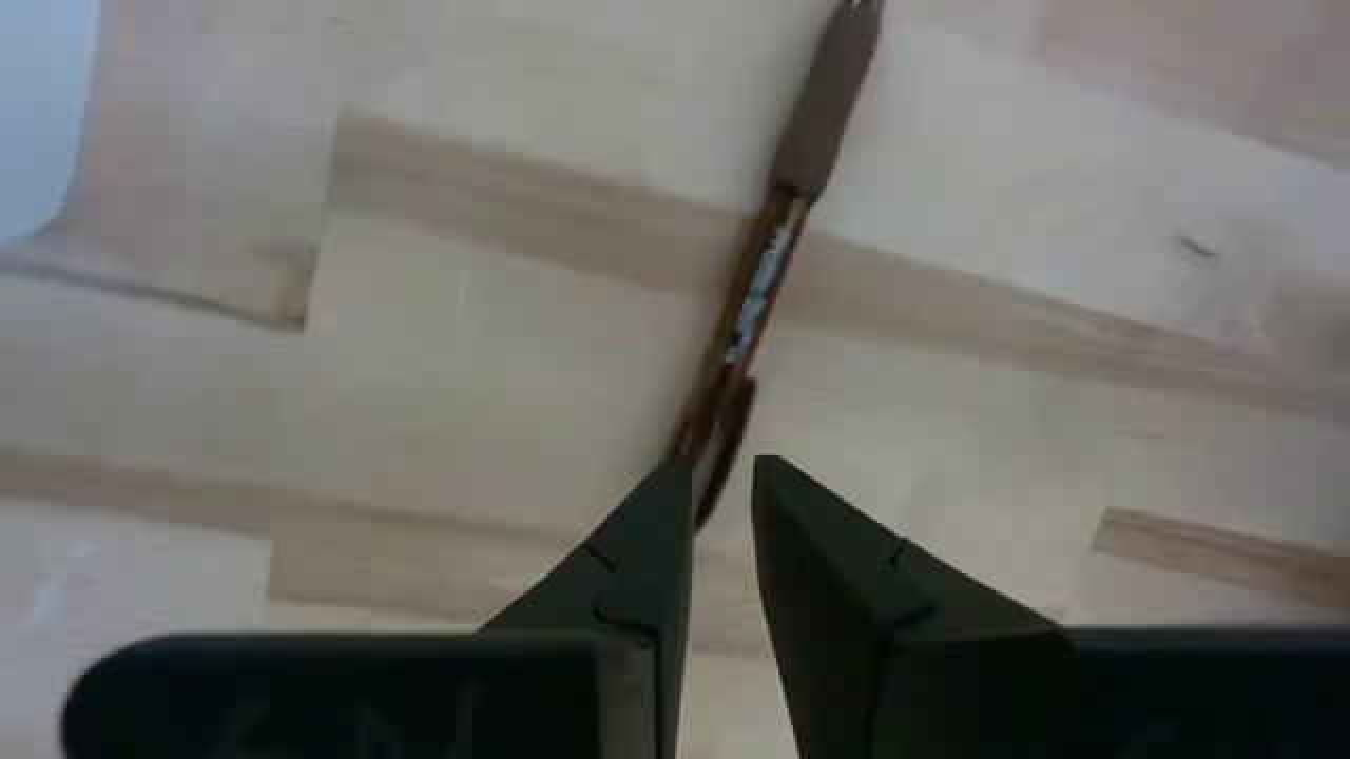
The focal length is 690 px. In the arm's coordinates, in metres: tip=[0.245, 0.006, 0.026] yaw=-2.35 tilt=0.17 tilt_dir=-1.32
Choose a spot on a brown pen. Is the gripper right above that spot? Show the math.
Brown pen: at (709, 431)
Spot straight below the gripper: (708, 429)
Error right in the picture ≈ 0.000 m
Error up in the picture ≈ 0.000 m
Picture right, in the arm's axes = (cos(yaw), sin(yaw)) = (cos(-2.35), sin(-2.35)) = (-0.703, -0.711)
Picture up, in the arm's axes = (-sin(yaw), cos(yaw)) = (0.711, -0.703)
Move = error right × picture right + error up × picture up = 0.000 × (-0.703, -0.711) + 0.000 × (0.711, -0.703) = (0.000, 0.000) m
Target = tip + move = (0.245, 0.006) + (0.000, 0.000) = (0.245, 0.006) m
Length of the move = √(0.000² + 0.000²) = 0.000 m
Lined up (within 0.02 m)? 0.000 < 0.02, so yes
